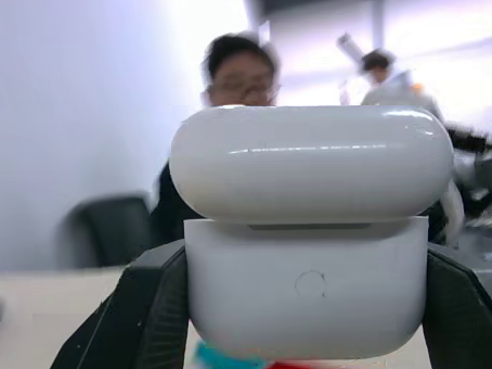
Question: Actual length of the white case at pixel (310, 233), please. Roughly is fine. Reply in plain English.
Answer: That's around 0.05 m.

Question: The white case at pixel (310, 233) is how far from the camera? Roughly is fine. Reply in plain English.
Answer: Looks like 0.09 m.

